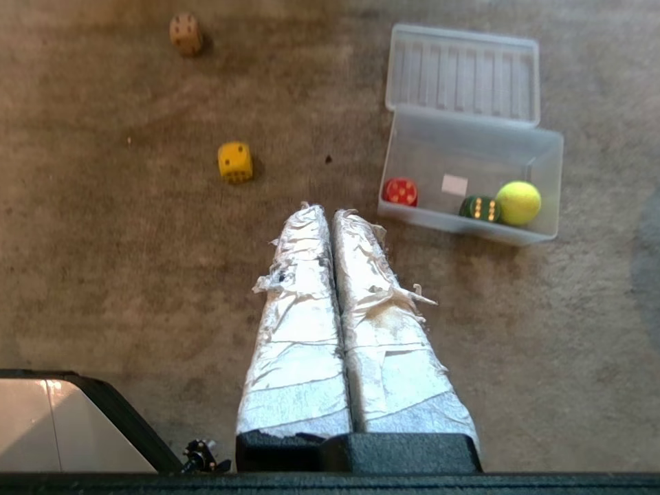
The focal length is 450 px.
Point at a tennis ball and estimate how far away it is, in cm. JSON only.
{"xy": [519, 200], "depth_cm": 67.0}
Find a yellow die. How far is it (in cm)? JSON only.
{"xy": [235, 157], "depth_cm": 70.5}
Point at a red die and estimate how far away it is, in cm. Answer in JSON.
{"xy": [400, 188], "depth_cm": 67.7}
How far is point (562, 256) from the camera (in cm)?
70.7
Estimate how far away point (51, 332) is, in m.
0.685
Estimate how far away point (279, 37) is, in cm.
82.6
